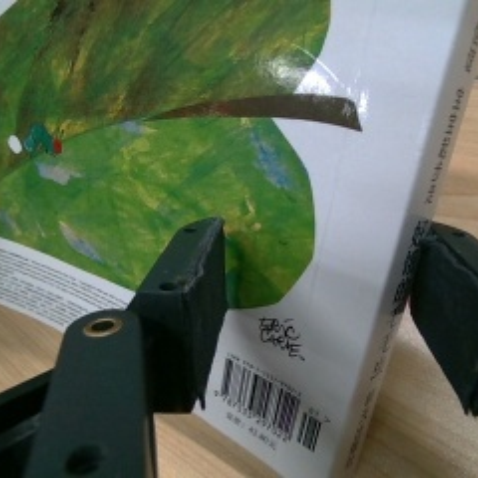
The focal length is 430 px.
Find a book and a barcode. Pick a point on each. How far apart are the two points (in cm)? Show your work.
Book: at (124, 120), depth ≈ 10.4 cm
Barcode: at (257, 395), depth ≈ 10.1 cm
Offset across the image ≈ 7.3 cm
Depth offset = 10.4 − 10.1 = 0.3 cm
Total distance = √(offset across the image² + depth offset²) = √(7.3² + 0.3²) = 7.3 cm
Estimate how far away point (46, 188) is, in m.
0.128
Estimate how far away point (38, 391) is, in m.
0.065
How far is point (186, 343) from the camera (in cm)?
6.9
